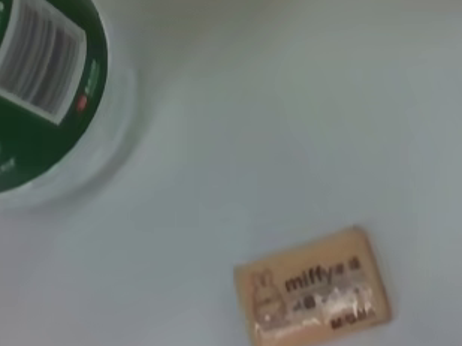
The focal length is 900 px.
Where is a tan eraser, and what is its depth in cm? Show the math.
Location: (313, 294)
Opposite edges: (247, 315), (376, 272)
Size in the image = sqrt((376 - 247)^2 + (315 - 272)^2) = 136 px
Real size ≈ 3.1 cm
Distance from the camera = focal length * real size / size in the image = 900 * 3.1 / 136 = 20.5 cm
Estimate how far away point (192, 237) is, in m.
0.220
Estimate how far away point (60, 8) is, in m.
0.179
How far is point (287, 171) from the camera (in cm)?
22.0
